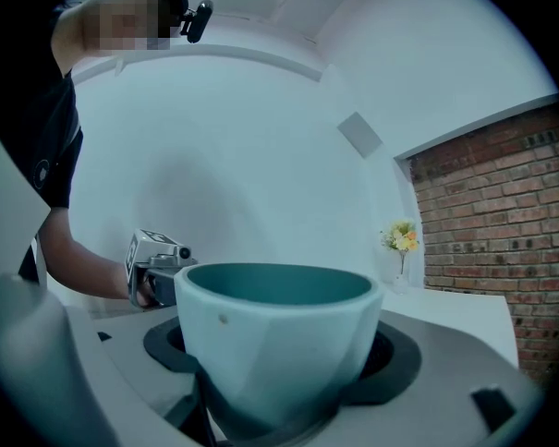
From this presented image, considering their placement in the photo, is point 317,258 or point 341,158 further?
point 341,158

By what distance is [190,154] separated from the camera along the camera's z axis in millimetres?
391

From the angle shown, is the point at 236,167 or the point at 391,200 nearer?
the point at 236,167

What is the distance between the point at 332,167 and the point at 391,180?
30.6cm

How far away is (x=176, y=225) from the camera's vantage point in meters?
0.351

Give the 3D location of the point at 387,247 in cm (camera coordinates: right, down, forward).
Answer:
(45.0, 9.5, 49.2)

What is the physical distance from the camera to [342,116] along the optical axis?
62.1cm

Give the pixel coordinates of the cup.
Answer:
(274,333)

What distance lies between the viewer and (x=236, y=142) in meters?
0.450

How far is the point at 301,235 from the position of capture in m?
0.483

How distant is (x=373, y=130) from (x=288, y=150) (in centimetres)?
46.0

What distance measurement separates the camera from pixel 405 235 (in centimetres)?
41.9

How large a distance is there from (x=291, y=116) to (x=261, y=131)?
19.3 centimetres

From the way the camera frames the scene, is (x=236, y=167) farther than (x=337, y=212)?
No

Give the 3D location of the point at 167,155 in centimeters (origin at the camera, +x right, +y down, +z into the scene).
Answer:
(-36.8, -22.9, 36.3)

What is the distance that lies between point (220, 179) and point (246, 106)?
36.9cm

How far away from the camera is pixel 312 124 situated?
0.594 meters

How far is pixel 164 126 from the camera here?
365 millimetres
